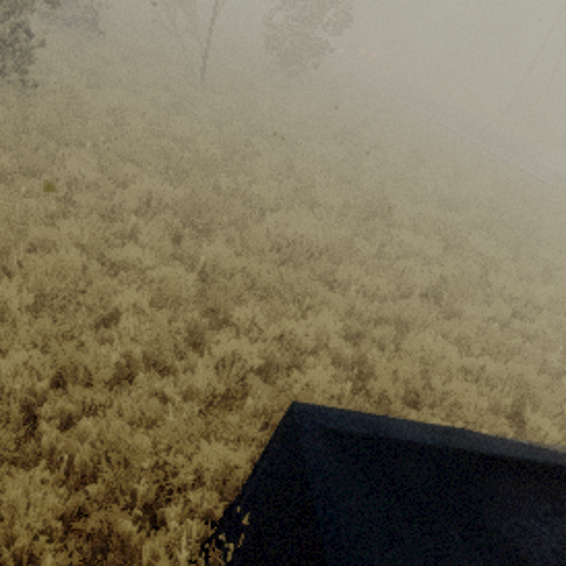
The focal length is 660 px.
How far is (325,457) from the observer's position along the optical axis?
3866 millimetres

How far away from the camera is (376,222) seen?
522 inches

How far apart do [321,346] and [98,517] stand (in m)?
4.12

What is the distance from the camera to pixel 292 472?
12.7 feet

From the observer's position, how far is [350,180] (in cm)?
1647

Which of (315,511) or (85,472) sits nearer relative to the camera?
(315,511)

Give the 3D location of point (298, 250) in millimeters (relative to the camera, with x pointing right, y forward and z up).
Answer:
(275, 10917, 473)

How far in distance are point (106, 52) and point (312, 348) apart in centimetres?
1575

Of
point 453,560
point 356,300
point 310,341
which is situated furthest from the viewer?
point 356,300

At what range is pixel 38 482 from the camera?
4.56 meters

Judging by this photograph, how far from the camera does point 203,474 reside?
201 inches

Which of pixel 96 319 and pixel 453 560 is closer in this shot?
pixel 453 560

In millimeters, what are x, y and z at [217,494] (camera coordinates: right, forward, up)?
(-493, 4940, -1635)

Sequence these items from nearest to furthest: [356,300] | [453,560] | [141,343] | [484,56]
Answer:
[453,560], [141,343], [356,300], [484,56]

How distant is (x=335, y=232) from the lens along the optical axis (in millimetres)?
11231

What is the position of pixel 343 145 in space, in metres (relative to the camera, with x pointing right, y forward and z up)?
(1.72, 18.71, 3.69)

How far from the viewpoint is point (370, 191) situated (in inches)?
604

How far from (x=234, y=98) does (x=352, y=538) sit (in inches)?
751

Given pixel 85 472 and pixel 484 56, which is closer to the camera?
pixel 85 472
